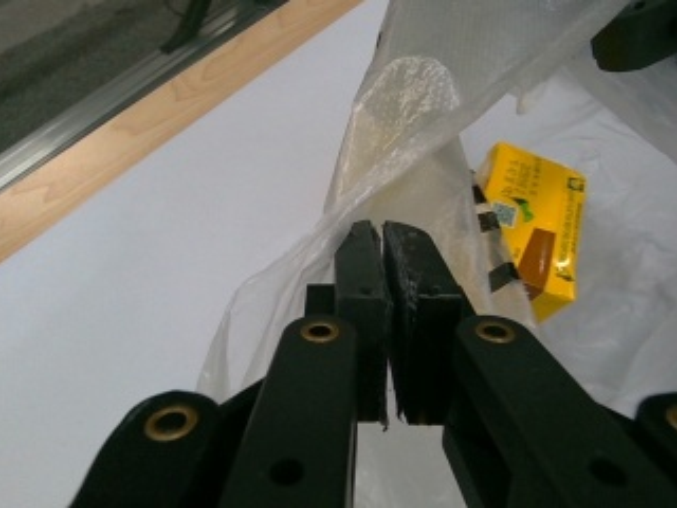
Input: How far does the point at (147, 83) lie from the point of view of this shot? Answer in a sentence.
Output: In this image, the depth of the point at (147, 83) is roughly 123.2 centimetres.
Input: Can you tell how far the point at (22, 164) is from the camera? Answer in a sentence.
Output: The depth at the point at (22, 164) is 103.4 centimetres.
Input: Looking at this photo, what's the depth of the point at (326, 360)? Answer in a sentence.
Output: The camera is separated from the point at (326, 360) by 6.7 centimetres.
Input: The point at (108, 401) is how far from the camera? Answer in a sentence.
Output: Seen from the camera, the point at (108, 401) lies at a depth of 22.9 centimetres.
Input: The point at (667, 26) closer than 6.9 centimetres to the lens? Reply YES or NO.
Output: NO
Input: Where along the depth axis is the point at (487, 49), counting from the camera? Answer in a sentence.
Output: The z-distance from the camera to the point at (487, 49) is 12.9 centimetres.
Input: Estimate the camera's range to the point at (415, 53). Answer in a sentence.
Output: In camera coordinates, the point at (415, 53) has a depth of 13.6 centimetres.
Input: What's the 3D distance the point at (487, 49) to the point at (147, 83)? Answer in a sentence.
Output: The straight-line distance between the point at (487, 49) and the point at (147, 83) is 130.2 centimetres.
